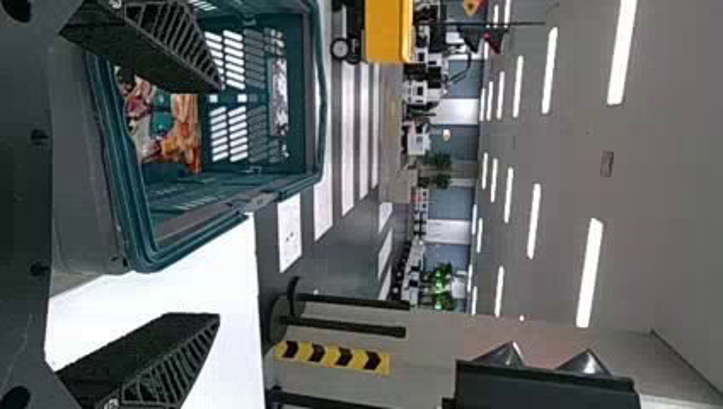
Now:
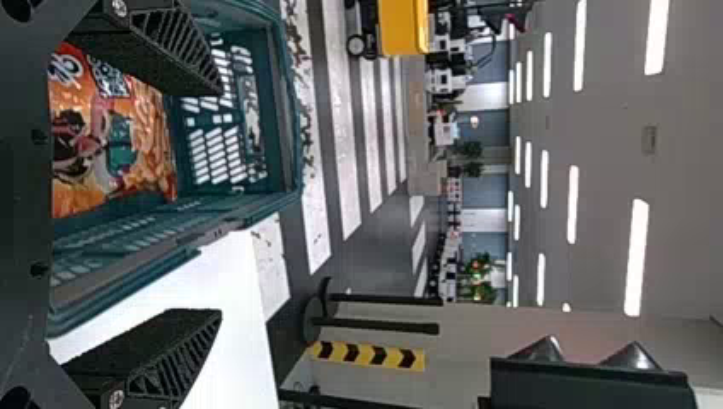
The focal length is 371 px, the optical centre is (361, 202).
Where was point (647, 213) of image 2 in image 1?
[601, 233]
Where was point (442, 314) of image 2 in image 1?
[408, 318]
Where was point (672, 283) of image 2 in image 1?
[620, 299]
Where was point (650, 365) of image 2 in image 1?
[601, 371]
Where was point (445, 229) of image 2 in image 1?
[411, 237]
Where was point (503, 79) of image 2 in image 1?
[476, 96]
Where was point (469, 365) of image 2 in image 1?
[432, 369]
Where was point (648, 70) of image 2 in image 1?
[610, 101]
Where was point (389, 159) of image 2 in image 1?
[363, 164]
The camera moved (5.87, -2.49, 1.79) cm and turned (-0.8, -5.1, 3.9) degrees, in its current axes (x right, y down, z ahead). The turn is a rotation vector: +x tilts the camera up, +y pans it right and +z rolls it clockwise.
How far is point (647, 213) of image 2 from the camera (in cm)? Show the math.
In image 1: (601, 233)
Lens distortion: small
With the camera's turn undone = (601, 233) rotated by (0.8, 5.1, -3.9) degrees = (652, 211)
Shift in x = 652 - 647 = 5 px, too small to triangulate
Depth by eye ≈ 341.5 cm
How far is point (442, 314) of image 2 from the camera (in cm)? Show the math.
In image 1: (408, 318)
Lens distortion: small
With the camera's turn undone = (408, 318) rotated by (0.8, 5.1, -3.9) degrees = (449, 310)
Shift in x = 449 - 442 = 7 px, too small to triangulate
Depth by eye ≈ 291.0 cm
